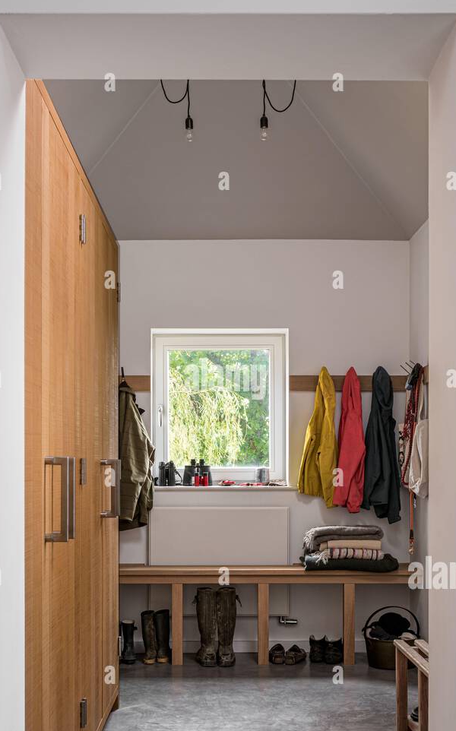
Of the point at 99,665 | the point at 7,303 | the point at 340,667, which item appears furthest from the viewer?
the point at 340,667

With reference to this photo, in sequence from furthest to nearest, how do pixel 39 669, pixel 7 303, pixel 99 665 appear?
pixel 99 665 → pixel 39 669 → pixel 7 303

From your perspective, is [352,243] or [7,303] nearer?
[7,303]

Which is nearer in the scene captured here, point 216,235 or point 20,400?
point 20,400

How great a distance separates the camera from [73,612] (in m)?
2.77

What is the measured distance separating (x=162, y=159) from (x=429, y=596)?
3.75 m

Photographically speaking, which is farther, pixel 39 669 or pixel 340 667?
pixel 340 667

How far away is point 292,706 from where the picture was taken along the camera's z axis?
13.2ft

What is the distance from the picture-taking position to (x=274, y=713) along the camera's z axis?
153 inches

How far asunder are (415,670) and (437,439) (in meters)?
3.52

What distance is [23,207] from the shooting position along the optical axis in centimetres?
196

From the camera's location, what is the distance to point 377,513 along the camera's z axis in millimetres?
5106

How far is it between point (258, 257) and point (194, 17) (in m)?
3.72

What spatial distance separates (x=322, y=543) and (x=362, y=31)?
370 centimetres

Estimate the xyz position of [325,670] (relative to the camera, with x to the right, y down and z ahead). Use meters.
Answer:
(0.57, 1.79, 4.72)

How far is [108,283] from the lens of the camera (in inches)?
146

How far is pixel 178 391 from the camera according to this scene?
544 cm

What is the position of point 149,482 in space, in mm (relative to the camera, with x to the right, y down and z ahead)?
(-469, 700, 4847)

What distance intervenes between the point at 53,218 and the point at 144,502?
2.64 metres

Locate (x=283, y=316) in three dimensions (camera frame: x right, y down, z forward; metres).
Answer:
(0.36, -0.31, 5.32)

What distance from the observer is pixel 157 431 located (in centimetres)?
536

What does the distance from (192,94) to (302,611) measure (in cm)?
321

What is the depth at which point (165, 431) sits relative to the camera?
17.7 ft
